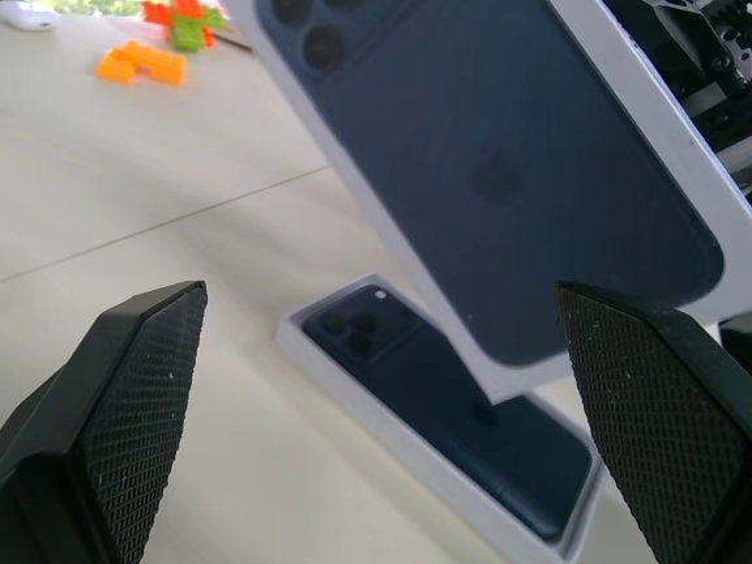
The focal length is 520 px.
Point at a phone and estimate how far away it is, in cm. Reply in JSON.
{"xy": [515, 175], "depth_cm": 14.8}
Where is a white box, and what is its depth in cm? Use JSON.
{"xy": [498, 525], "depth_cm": 22.9}
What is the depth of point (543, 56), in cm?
13.5
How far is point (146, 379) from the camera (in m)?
0.073
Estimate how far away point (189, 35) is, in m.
0.612
